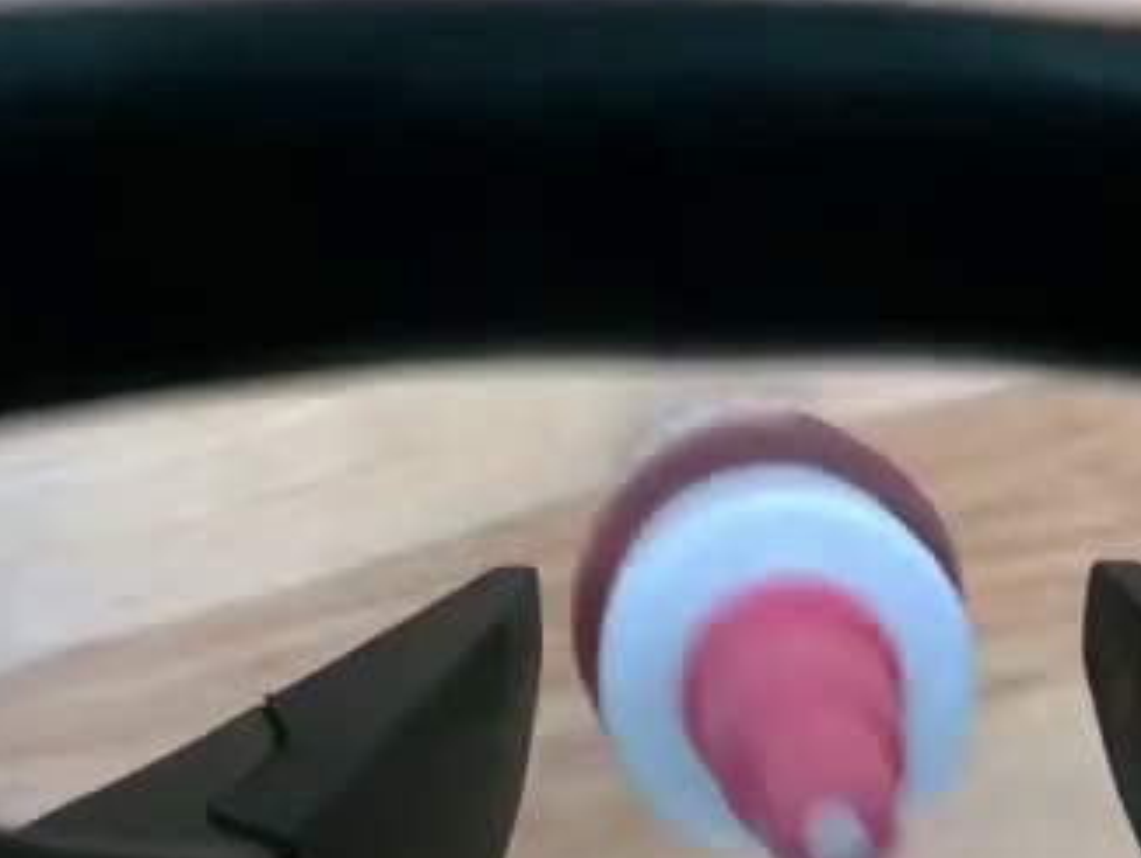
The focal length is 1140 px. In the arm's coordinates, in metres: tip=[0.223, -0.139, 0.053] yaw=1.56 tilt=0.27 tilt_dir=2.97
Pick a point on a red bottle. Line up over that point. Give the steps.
Red bottle: pixel (771, 635)
Going straight down, the gripper lands at: (823, 621)
Error right in the image ≈ -0.007 m
Error up in the image ≈ 0.005 m
Image right, in the arm's axes = (cos(yaw), sin(yaw)) = (cos(1.56), sin(1.56)) = (0.011, 1.000)
Image up, in the arm's axes = (-sin(yaw), cos(yaw)) = (-1.000, 0.011)
Move = error right * image right + error up * image up = -0.007 * (0.011, 1.000) + 0.005 * (-1.000, 0.011) = (-0.005, -0.007) m
New position = tip + move = (0.223, -0.139) + (-0.005, -0.007) = (0.218, -0.146) m
Length of the move = sqrt((-0.005)^2 + (-0.007)^2) = 0.009 m
Lined up to begin with (within 0.02 m)? 0.009 < 0.02, so yes
